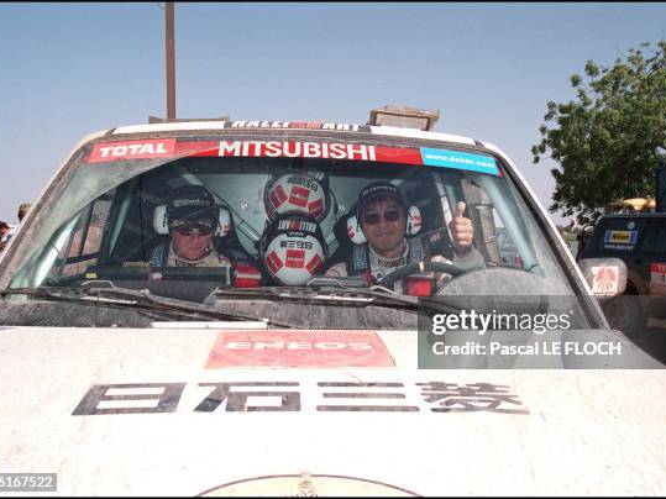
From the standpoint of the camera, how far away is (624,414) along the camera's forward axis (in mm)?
1710

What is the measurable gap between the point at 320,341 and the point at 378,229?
1328mm

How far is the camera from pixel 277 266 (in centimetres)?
310

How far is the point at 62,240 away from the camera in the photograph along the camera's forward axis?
2.74 metres

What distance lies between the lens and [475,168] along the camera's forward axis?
118 inches

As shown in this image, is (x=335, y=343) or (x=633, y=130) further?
(x=633, y=130)

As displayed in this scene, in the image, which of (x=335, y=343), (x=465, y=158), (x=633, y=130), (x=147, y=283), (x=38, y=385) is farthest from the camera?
(x=633, y=130)

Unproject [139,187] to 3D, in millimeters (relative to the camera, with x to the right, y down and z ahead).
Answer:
(-820, -264, 3325)

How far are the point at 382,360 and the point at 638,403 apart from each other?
0.63m

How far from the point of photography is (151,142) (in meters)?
2.87

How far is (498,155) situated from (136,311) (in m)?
1.51

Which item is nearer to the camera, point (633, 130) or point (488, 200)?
point (488, 200)

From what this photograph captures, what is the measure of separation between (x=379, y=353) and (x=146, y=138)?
4.35 ft

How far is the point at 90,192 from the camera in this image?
2741 mm

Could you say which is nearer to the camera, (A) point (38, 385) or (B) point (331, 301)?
(A) point (38, 385)

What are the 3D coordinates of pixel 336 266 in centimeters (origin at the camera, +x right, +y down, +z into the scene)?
(2, 7, 327)

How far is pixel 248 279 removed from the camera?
9.85 feet

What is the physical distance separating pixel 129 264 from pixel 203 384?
156 centimetres

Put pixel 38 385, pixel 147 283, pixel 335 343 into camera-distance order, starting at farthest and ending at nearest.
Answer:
pixel 147 283, pixel 335 343, pixel 38 385

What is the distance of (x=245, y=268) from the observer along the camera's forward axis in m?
3.20

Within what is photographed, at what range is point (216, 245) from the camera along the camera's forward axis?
336 centimetres

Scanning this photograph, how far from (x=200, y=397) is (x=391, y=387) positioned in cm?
44

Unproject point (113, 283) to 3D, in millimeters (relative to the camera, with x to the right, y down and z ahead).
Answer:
(-705, 109, 2523)
